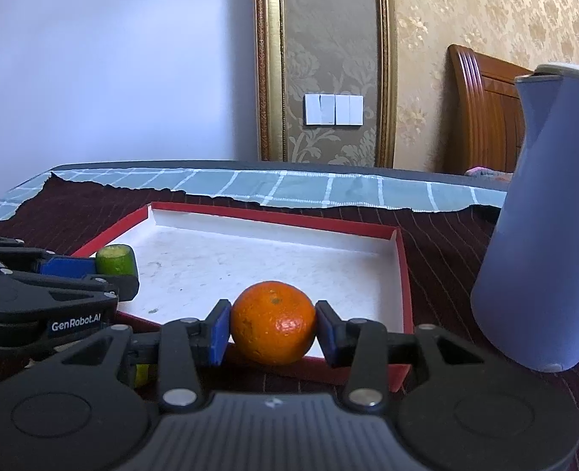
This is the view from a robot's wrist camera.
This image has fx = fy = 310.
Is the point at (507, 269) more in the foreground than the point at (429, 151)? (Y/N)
Y.

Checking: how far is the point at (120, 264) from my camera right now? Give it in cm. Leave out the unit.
20.4

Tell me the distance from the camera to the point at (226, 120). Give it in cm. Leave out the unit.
93.4

